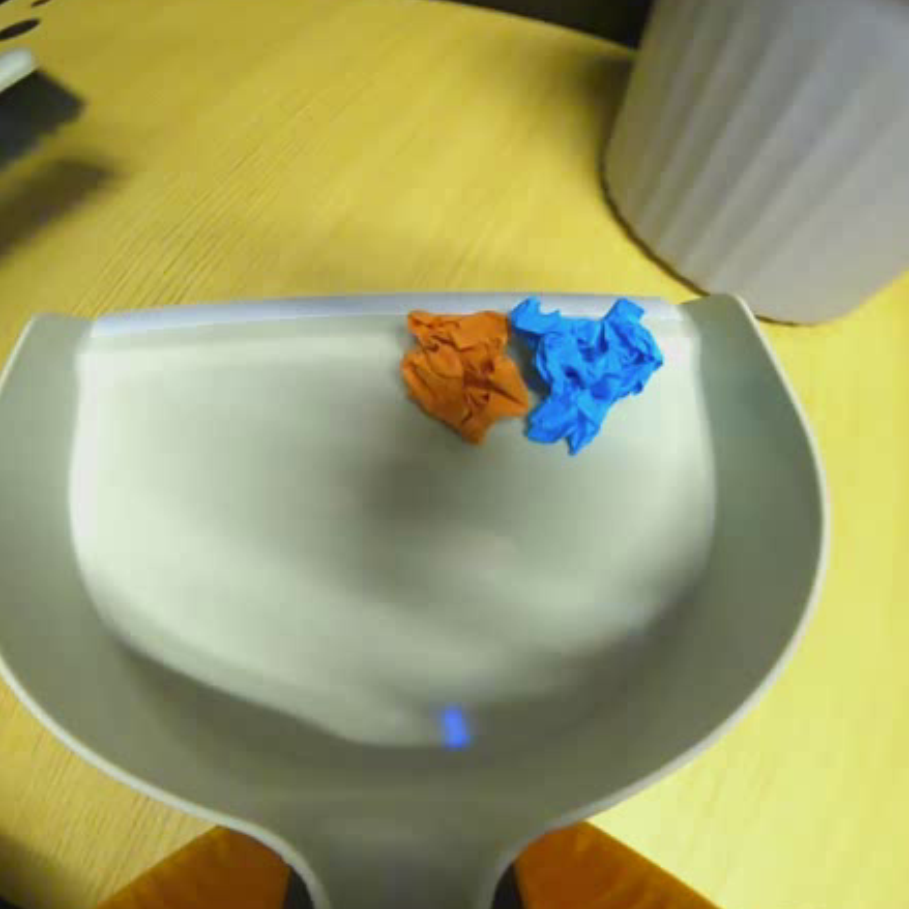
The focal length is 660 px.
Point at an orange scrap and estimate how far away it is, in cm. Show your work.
Position in the image: (464, 379)
Edge pixels: (406, 388), (511, 357)
Size in the image = √((511 − 406)² + (388 − 357)²) = 109 px
Physical size ≈ 3.1 cm
Depth = focal length × physical size / size in the image = 660 × 3.1 / 109 = 18.8 cm
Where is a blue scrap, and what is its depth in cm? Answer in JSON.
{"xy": [593, 359], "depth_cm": 17.7}
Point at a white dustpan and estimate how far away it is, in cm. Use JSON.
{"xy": [382, 634], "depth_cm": 16.3}
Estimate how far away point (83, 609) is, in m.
0.155
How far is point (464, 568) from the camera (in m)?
0.168
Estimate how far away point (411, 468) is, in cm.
17.7
